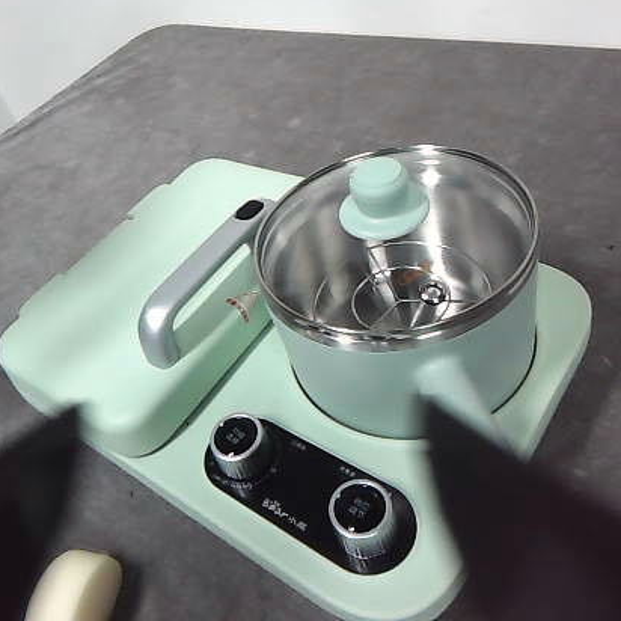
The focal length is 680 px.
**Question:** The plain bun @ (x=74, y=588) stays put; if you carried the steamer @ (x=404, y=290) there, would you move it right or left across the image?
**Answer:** left

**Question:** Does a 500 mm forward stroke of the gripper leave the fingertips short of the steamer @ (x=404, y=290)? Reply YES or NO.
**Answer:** NO

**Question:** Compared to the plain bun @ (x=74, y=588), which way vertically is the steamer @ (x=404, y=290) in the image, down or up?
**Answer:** up

